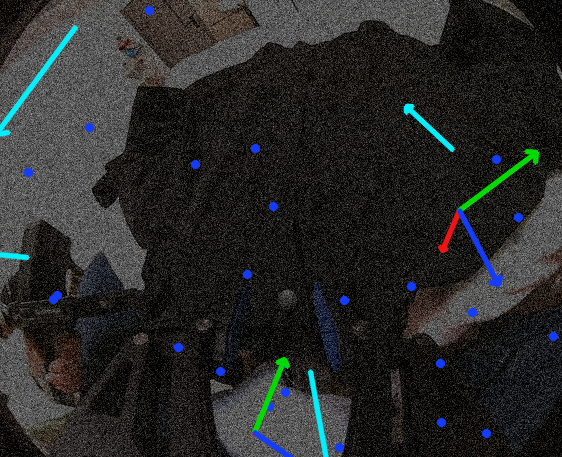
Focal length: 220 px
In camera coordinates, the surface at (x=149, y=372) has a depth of 50 mm.
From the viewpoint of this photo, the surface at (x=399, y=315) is 130 mm away.
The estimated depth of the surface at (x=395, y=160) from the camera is 160 mm.
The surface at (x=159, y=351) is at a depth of 63 mm.
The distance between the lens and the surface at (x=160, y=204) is 269 mm.
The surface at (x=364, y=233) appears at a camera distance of 161 mm.
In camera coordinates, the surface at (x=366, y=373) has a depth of 51 mm.
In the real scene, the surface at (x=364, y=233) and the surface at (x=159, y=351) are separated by 154 mm, point to point.
